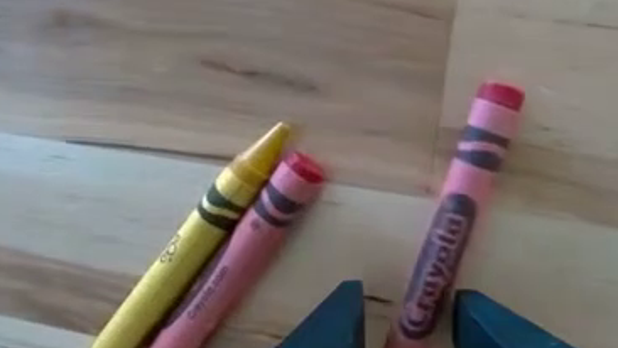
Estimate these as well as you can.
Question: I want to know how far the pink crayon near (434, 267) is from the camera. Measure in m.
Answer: 0.104 m.

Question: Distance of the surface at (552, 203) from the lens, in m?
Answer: 0.099 m.

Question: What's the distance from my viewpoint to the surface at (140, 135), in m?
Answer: 0.123 m.

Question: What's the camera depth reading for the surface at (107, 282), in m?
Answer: 0.129 m.

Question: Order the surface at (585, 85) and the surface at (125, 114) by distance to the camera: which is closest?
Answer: The surface at (585, 85).

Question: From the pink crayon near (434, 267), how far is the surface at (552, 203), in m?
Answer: 0.026 m.

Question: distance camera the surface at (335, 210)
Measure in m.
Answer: 0.112 m.

